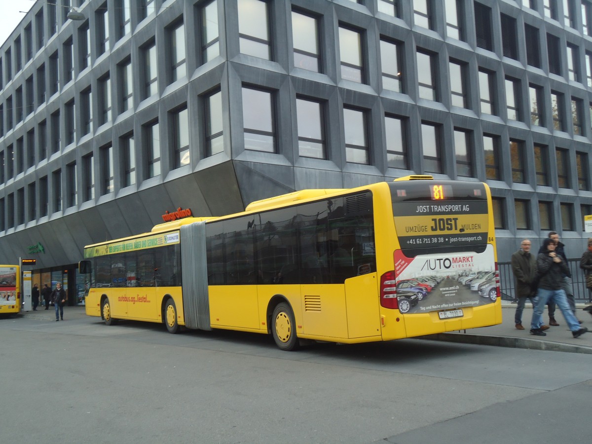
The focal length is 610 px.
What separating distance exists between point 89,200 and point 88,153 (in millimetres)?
2403

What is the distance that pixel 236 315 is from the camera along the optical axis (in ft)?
44.2

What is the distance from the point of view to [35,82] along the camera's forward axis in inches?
1490

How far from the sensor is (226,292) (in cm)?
1393

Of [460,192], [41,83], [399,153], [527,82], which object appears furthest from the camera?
[41,83]

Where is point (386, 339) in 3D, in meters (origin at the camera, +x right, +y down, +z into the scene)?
(1.40, 1.82, 9.41)

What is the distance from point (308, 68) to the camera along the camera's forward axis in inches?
868

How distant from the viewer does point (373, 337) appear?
31.5 feet

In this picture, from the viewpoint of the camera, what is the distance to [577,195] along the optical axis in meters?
33.0

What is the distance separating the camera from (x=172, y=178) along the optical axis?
2273 centimetres

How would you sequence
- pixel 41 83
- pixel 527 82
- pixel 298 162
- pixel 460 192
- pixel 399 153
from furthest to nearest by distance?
pixel 41 83, pixel 527 82, pixel 399 153, pixel 298 162, pixel 460 192

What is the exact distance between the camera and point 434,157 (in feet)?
86.3

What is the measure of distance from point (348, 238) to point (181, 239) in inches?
282

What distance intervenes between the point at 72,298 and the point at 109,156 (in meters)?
13.5

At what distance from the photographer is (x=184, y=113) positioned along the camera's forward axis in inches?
902

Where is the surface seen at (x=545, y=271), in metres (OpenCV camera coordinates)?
(4.36, 0.87, 10.59)

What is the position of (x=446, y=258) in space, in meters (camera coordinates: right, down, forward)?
(2.49, 0.61, 10.02)

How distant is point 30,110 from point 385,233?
35585 mm

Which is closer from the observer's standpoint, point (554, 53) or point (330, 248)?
point (330, 248)

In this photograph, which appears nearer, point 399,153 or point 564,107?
point 399,153

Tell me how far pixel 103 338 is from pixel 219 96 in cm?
891

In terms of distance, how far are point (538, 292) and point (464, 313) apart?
5.32 ft

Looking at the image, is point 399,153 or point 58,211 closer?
point 399,153
